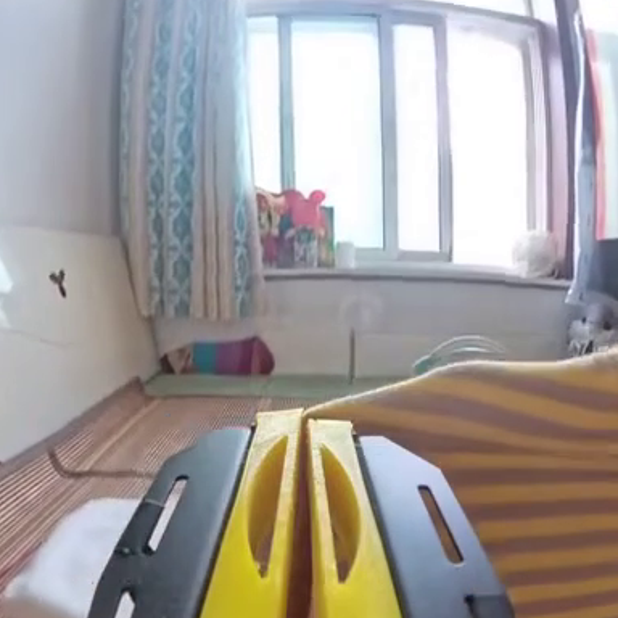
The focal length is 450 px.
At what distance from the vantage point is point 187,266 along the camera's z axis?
2.340 metres

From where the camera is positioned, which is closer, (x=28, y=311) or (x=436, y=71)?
(x=28, y=311)

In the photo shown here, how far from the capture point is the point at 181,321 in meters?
2.435

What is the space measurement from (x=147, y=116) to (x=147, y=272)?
85.0 cm

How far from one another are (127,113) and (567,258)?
2.548 metres

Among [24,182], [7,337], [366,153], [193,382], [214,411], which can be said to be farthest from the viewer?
[366,153]

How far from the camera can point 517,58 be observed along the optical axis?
2697 millimetres

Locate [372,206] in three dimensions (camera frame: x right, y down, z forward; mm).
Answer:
(371, -617, 2716)

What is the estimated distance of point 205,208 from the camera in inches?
90.58

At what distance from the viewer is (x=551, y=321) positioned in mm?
2390

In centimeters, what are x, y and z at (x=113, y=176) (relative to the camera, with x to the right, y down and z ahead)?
(-103.3, -75.9, 233.5)

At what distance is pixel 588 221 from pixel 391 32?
1.636m

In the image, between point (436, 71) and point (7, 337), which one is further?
point (436, 71)

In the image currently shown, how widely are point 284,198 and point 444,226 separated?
0.979 metres

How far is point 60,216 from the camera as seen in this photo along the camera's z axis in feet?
5.775

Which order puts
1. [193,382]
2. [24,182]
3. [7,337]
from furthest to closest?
[193,382] > [24,182] > [7,337]

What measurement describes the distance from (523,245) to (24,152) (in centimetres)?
254.5

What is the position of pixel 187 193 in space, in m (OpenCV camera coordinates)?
(-0.616, -0.612, 2.321)

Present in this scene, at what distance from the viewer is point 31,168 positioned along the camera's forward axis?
5.119 ft

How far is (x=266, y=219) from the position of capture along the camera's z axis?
8.347 feet

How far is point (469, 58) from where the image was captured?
106.00 inches

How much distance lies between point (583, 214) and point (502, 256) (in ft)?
2.371

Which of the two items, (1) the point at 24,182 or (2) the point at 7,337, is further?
(1) the point at 24,182
